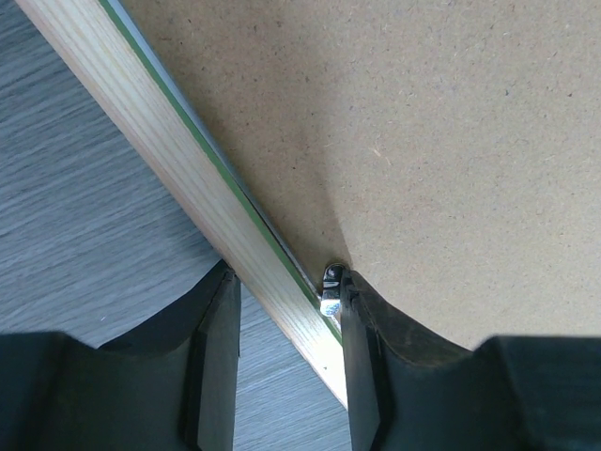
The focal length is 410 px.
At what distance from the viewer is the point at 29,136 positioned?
11.7 centimetres

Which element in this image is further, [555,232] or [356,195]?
[555,232]

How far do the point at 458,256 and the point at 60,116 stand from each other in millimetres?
141

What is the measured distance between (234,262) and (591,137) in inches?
5.01

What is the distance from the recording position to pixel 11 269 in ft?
0.452

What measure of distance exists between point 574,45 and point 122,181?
0.144 m

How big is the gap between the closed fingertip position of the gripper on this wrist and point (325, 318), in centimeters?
2.1

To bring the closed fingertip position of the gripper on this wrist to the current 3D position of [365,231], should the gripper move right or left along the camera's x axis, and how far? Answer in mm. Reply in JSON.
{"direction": "right", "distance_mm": 25}

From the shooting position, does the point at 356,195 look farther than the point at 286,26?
Yes

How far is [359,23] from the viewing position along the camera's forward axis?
10.7 centimetres

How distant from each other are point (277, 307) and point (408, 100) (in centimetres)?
8.2

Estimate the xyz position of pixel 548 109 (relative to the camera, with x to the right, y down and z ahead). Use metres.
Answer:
(0.079, -0.037, 0.128)

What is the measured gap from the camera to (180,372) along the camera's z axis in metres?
0.062

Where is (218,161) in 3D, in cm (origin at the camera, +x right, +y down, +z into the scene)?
(-2.3, -1.8, 11.5)

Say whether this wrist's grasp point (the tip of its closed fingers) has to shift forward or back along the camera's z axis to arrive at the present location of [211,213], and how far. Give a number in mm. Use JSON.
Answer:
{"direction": "back", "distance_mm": 29}

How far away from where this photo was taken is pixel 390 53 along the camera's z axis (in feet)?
0.368

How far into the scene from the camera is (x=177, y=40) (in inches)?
4.06

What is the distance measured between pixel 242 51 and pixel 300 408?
173 mm

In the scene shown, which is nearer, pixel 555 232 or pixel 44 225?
pixel 44 225

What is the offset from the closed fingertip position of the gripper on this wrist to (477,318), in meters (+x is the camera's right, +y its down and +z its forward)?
(0.079, 0.022, 0.025)

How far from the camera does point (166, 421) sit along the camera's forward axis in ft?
0.201

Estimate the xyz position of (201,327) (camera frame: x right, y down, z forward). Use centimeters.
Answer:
(-2.1, 2.2, 8.7)

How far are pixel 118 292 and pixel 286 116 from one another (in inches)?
3.59

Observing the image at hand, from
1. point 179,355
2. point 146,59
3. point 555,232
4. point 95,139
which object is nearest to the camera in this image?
point 179,355

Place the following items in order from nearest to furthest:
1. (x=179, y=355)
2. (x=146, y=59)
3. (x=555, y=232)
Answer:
(x=179, y=355) < (x=146, y=59) < (x=555, y=232)

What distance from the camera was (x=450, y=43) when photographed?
0.373 feet

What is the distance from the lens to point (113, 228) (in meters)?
0.136
